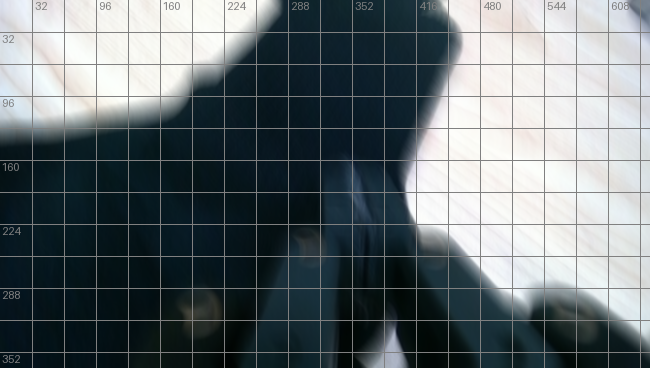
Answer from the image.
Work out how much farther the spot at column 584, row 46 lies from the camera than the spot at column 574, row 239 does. approx. 5.0 cm
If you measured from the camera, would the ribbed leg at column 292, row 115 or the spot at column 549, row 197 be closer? the ribbed leg at column 292, row 115
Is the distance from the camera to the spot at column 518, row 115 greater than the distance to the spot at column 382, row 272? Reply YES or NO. YES
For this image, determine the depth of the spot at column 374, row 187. approx. 8.9 cm
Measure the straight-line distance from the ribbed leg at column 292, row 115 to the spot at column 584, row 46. approx. 17.0 cm
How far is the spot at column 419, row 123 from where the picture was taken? approx. 12.3 cm
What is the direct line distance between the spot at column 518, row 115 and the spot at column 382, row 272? approx. 11.2 cm
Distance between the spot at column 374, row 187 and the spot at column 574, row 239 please approx. 9.0 cm
